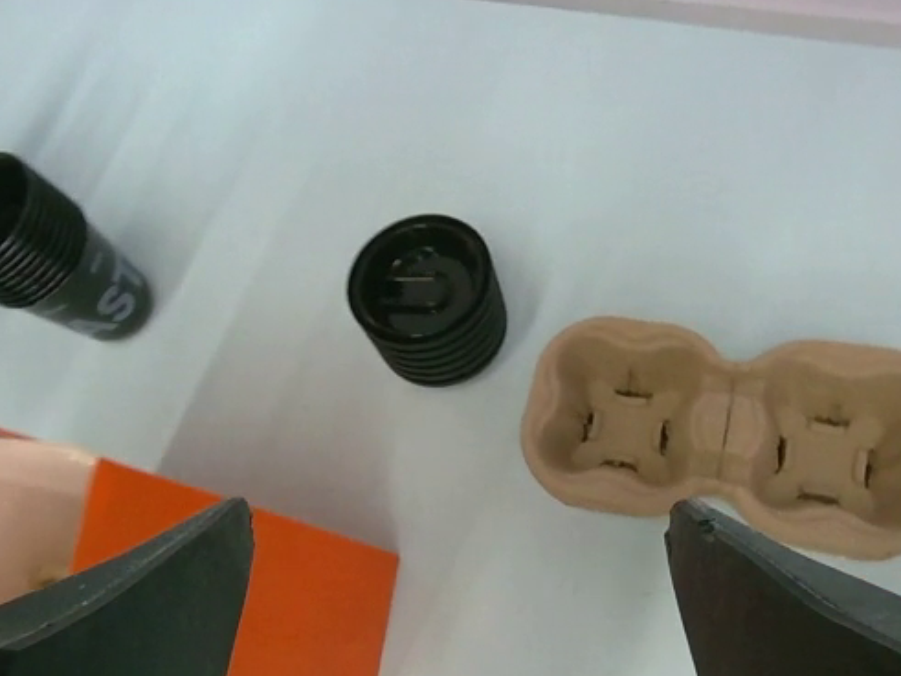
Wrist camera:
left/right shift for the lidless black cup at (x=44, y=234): Left 266 mm.
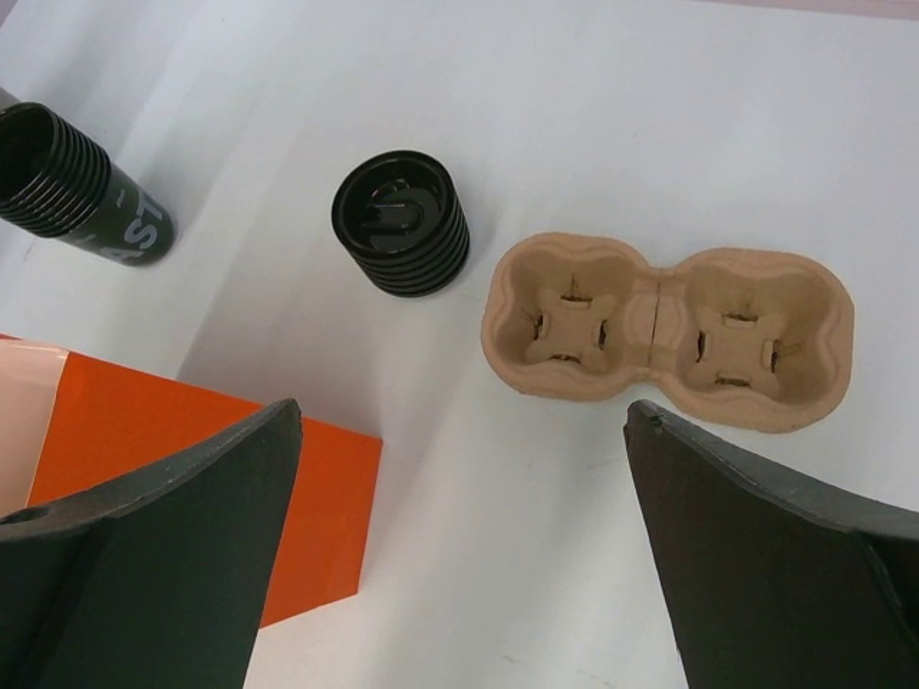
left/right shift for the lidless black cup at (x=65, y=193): Left 298 mm.
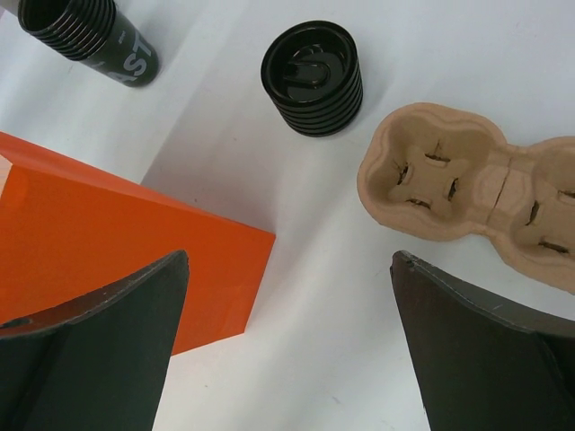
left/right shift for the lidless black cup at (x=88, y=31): Left 217 mm.
